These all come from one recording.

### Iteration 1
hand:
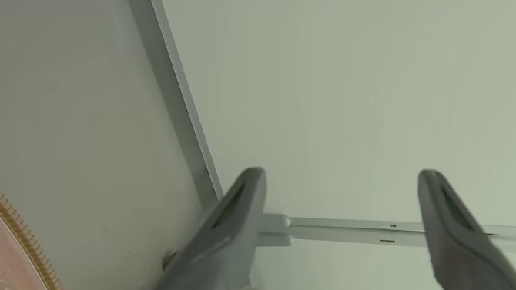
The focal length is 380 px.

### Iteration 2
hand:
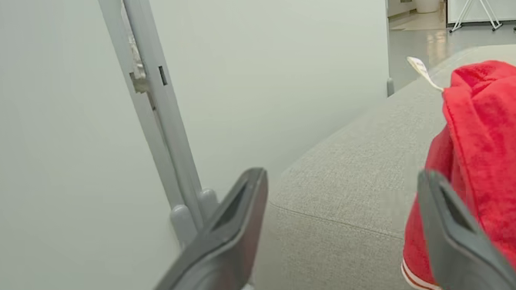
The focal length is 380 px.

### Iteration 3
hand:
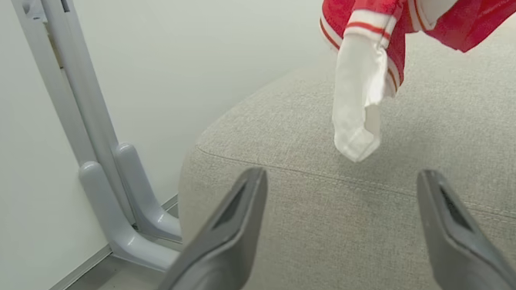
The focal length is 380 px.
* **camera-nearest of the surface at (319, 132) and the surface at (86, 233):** The surface at (319, 132).
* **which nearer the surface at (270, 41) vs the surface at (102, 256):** The surface at (102, 256).
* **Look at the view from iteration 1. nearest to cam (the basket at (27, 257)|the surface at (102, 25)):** The basket at (27, 257).
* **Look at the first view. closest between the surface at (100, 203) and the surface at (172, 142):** The surface at (100, 203).
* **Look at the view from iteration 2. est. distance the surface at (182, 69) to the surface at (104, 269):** 361 millimetres.
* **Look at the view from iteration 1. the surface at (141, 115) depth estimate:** 752 millimetres.
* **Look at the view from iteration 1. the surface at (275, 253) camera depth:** 961 millimetres.
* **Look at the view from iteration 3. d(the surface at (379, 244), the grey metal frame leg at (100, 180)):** 483 millimetres.
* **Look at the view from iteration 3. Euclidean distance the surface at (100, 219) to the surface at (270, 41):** 600 millimetres.
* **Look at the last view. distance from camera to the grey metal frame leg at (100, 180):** 648 millimetres.
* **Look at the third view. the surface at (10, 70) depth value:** 538 millimetres.
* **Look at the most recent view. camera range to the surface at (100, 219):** 666 millimetres.
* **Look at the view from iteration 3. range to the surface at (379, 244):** 318 millimetres.
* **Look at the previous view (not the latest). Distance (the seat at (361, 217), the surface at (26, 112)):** 458 millimetres.
